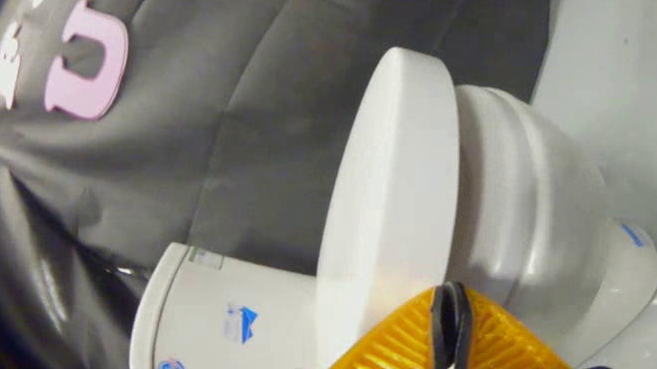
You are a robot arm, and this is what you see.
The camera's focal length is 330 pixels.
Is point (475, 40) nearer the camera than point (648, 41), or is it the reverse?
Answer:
Point (648, 41).
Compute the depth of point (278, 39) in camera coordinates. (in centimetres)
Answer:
Around 63.6 centimeters.
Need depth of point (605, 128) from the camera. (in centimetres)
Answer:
Around 45.6 centimeters.
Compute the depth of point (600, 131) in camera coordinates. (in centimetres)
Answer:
Around 46.6 centimeters.
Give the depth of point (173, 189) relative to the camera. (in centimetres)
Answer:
Around 74.1 centimeters.
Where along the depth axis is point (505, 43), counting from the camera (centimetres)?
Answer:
Around 65.4 centimeters.
